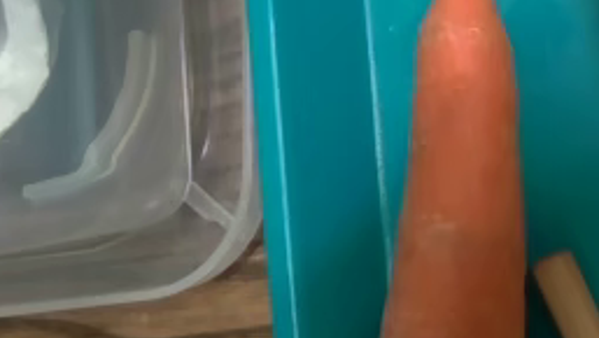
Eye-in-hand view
Input: What's the camera's distance to the point at <471, 222>? Measure in metres.
Output: 0.110
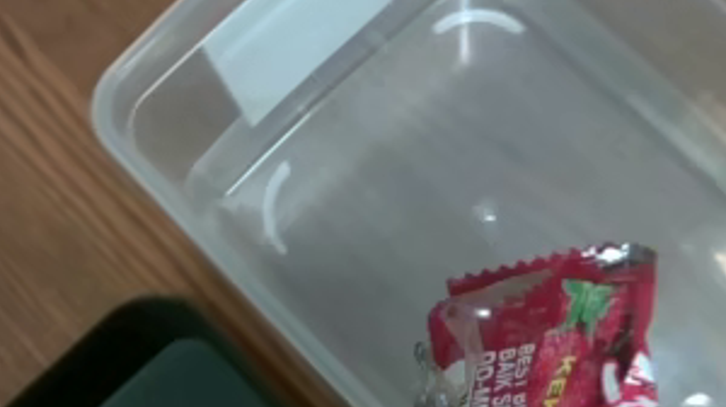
Input: What's the camera's distance to the point at <567, 151>? Measure in metres.
Output: 0.344
